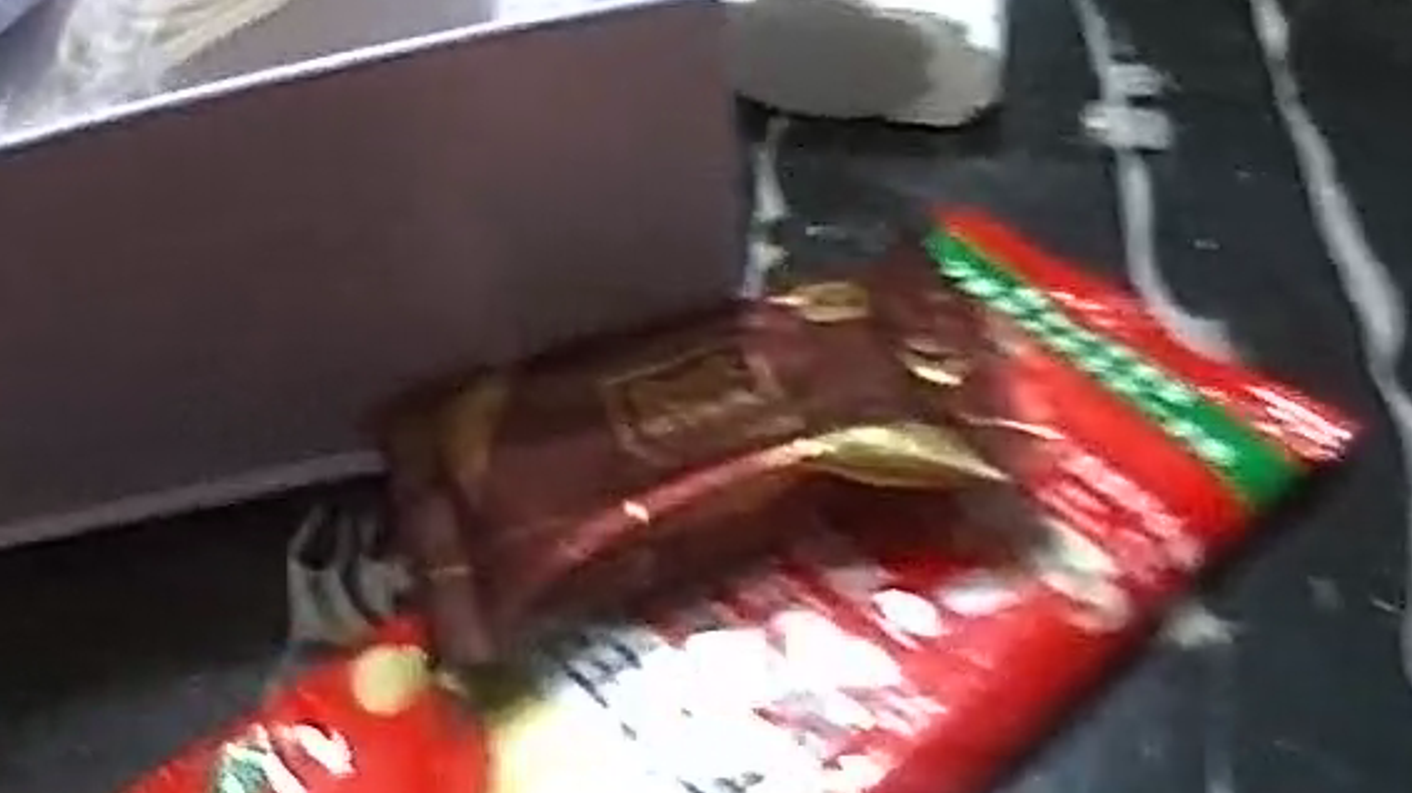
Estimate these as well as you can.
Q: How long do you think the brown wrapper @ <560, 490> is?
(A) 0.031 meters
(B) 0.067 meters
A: B
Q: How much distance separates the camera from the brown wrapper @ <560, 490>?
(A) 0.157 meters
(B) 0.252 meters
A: A
